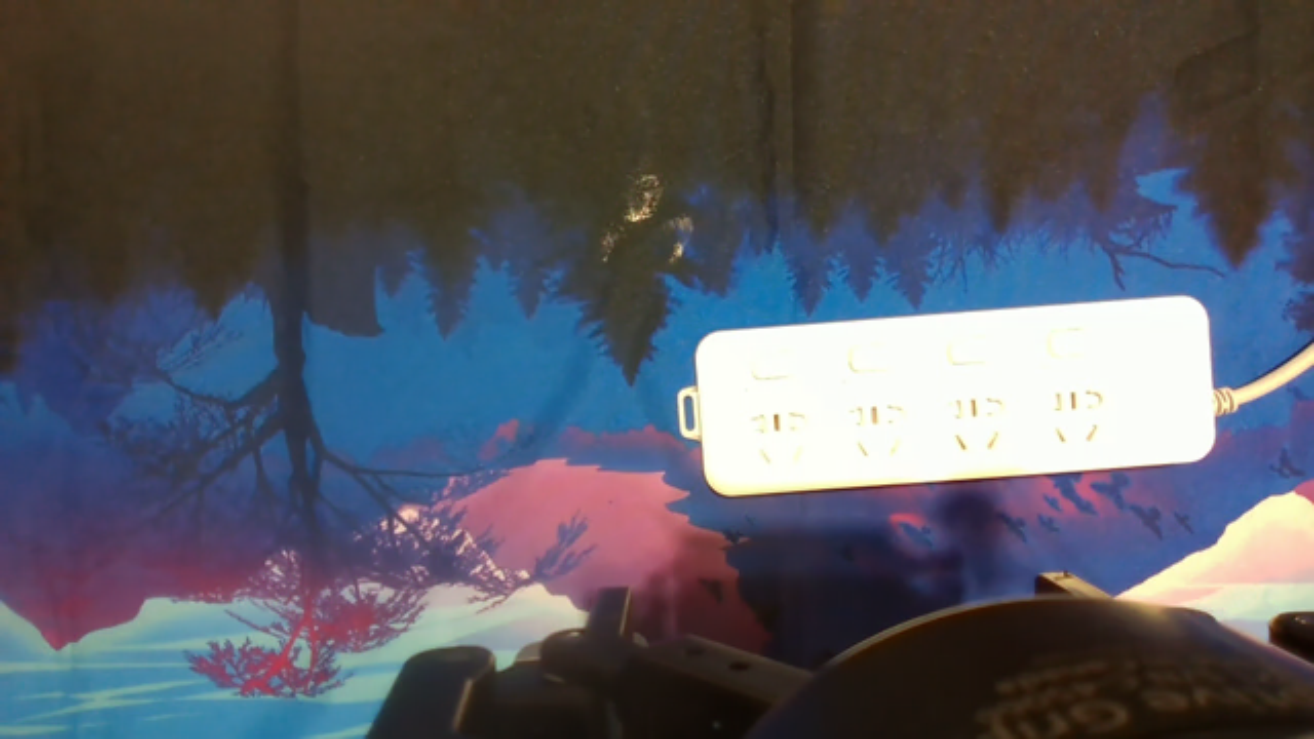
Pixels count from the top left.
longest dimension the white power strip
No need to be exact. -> Best guess, 230 mm.
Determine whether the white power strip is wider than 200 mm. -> No
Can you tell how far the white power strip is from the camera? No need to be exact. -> The depth is 399 mm.
